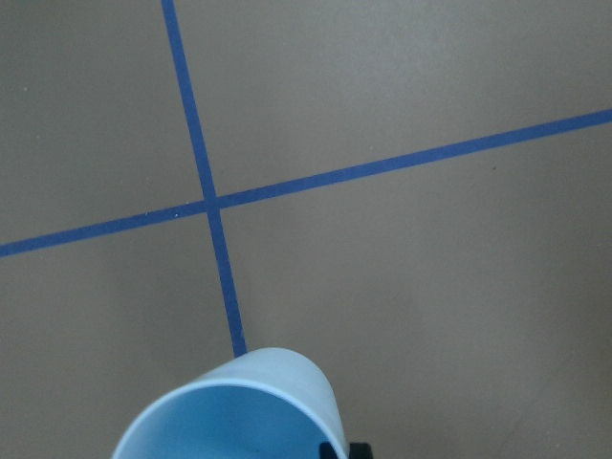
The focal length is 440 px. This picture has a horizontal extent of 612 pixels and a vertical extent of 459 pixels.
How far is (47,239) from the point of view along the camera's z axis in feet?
1.138

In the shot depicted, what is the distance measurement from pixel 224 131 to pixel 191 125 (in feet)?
0.086

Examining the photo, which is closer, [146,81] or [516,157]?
[516,157]

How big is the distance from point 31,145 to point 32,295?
119 millimetres

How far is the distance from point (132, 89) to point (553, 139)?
32.8cm

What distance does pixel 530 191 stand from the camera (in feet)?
1.078

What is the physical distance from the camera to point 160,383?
0.332 m

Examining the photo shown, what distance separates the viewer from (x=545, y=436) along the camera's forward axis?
320mm

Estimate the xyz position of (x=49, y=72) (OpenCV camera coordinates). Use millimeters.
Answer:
(-210, -127, 359)

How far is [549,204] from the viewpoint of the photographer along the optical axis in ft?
1.072

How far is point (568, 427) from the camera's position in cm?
31.7

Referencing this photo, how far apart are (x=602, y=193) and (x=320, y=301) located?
224 millimetres

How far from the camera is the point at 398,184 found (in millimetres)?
335

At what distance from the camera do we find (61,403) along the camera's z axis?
1.097 feet

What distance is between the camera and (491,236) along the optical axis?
32.8 cm

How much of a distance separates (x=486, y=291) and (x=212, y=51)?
281 mm

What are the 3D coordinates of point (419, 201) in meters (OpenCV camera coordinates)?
(0.085, -0.020, 0.333)

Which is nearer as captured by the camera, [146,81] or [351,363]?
[351,363]

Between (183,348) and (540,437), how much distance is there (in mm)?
271

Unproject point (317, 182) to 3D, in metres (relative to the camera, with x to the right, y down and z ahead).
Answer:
(0.009, -0.035, 0.339)
